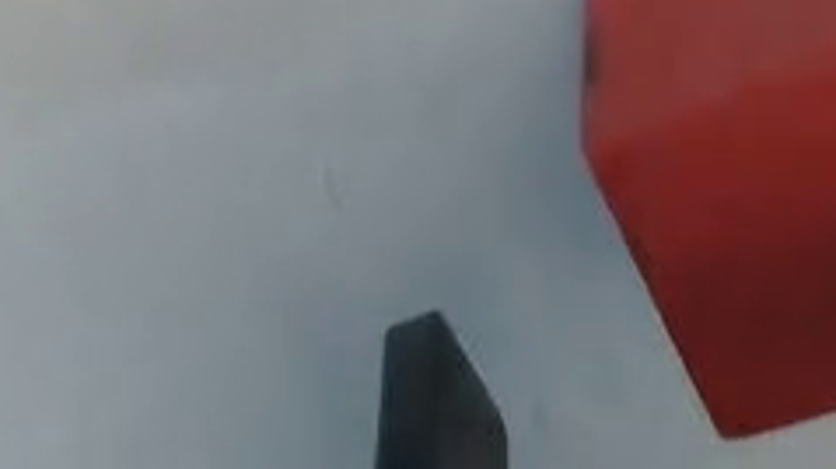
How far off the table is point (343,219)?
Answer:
Approx. 0.0 cm
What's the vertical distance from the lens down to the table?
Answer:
Approx. 25.7 cm
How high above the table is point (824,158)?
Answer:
Approx. 5.4 cm
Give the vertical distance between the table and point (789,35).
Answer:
Approx. 4.6 cm
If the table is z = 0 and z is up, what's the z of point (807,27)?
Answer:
Approx. 4.5 cm
